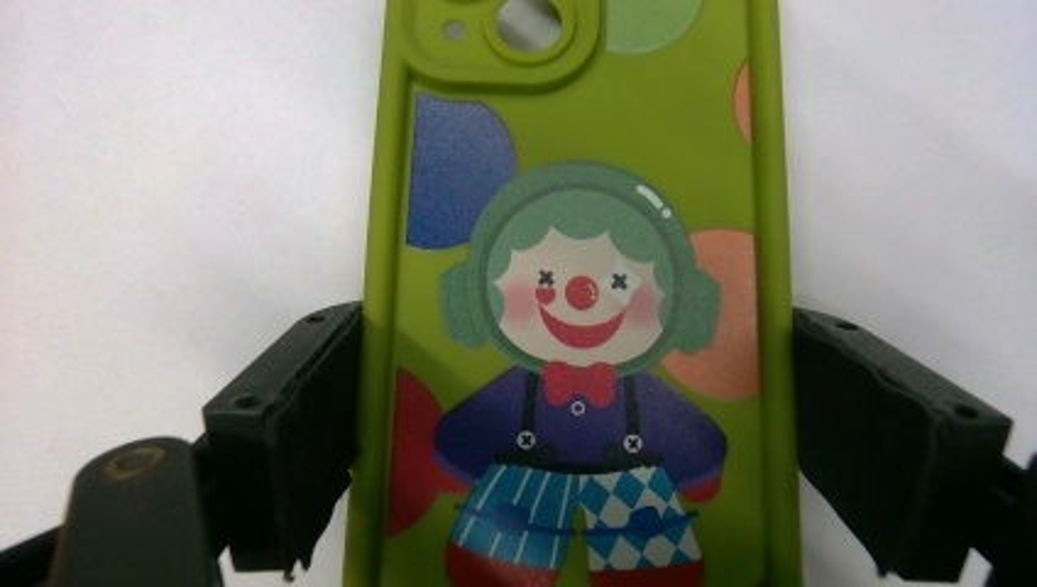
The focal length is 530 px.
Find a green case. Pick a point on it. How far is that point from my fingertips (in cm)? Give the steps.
Where the fingertips would meet: at (560, 324), depth ≈ 11.2 cm
Green case: at (578, 434), depth ≈ 7.9 cm
Forward = object depth - fingertip depth = 7.9 - 11.2 = -3.3 cm
Right of the fingertips ≈ 0.0 cm
Down from the fingertips ≈ 1.4 cm
Total distance = sqrt(forward^2 + right^2 + down^2) = sqrt((-3.3)^2 + 0.0^2 + 1.4^2) = 3.6 cm
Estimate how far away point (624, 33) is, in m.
0.089
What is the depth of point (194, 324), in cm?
10.3
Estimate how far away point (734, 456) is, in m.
0.078
